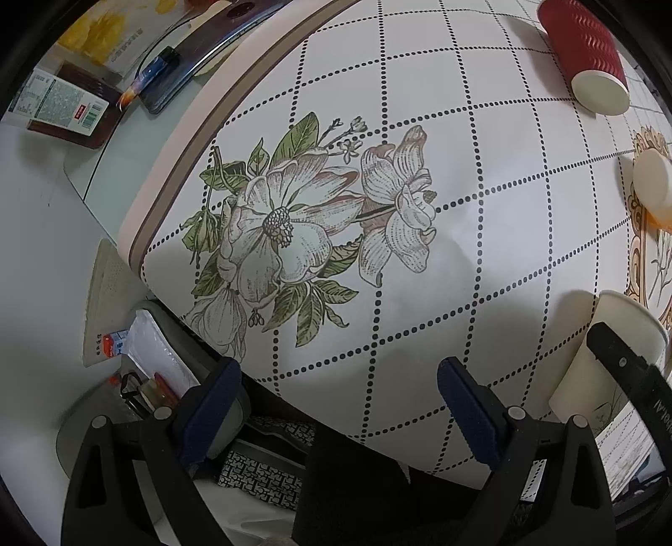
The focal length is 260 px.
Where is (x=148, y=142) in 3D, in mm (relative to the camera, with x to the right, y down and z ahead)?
(-162, -122, 150)

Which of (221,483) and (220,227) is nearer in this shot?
(220,227)

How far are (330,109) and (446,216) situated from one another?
9.5cm

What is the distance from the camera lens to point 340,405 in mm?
144

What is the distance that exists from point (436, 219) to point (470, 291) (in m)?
0.044

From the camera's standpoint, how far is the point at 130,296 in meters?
0.483

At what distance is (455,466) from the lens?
0.458ft

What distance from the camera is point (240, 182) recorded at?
0.465 feet

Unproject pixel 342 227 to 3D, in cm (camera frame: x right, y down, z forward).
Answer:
(0.3, -3.1, 13.7)

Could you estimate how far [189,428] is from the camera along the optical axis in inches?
2.38

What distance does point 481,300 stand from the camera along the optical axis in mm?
131

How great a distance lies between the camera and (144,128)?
0.493 ft

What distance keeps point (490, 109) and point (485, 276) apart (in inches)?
4.43

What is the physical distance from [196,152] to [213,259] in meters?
0.080

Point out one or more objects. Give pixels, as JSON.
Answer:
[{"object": "cream cup", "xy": [651, 181]}, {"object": "red ripple cup", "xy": [588, 55]}]

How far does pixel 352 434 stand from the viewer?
0.146 m

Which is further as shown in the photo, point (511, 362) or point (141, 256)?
point (141, 256)

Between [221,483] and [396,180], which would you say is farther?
[221,483]
